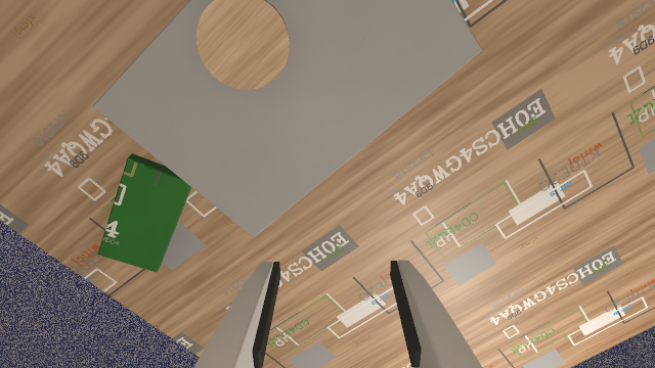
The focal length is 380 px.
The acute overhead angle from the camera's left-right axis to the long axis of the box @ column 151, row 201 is 63 deg.
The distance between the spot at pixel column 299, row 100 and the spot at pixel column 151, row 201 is 5.2 inches.
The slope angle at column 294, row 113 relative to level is 0 deg.
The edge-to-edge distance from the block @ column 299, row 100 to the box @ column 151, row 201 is 0.9 inches.
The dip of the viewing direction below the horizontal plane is 63 deg.
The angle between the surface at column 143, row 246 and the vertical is 90 deg.
